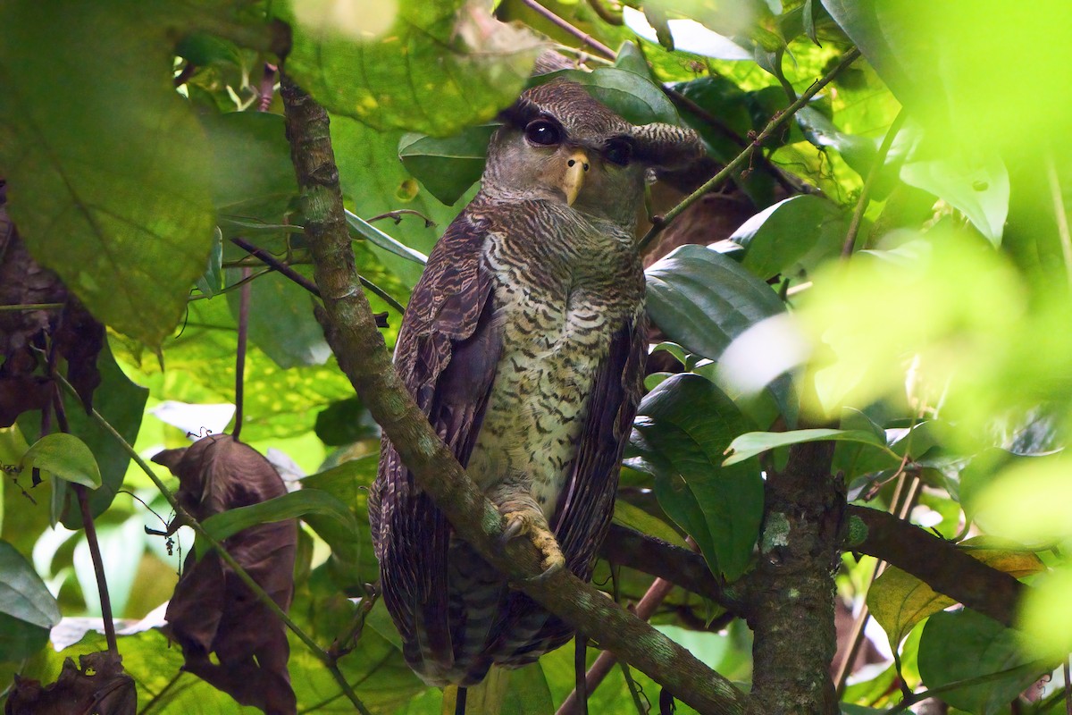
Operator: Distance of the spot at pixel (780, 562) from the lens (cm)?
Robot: roughly 89.4 centimeters
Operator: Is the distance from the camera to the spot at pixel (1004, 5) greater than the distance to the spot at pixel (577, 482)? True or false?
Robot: false
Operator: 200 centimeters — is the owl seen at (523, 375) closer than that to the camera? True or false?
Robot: true
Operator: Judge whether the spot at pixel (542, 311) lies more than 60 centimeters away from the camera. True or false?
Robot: true
